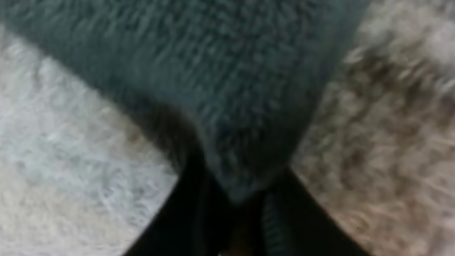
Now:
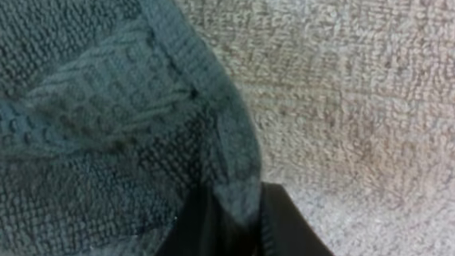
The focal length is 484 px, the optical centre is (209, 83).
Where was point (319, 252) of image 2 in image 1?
on the gripper
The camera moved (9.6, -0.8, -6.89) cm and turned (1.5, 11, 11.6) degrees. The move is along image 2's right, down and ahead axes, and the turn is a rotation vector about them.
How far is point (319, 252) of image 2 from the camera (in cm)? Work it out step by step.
Same point in image 1: it moves with the camera, so can't triangulate
Depth ≈ 6.8 cm
